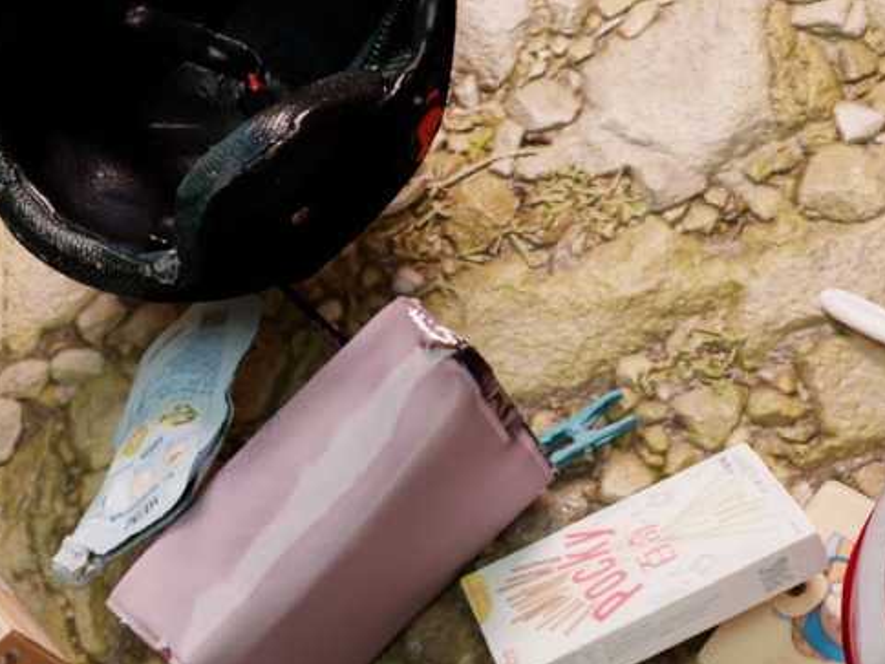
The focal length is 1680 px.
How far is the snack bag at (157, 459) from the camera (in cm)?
83.0
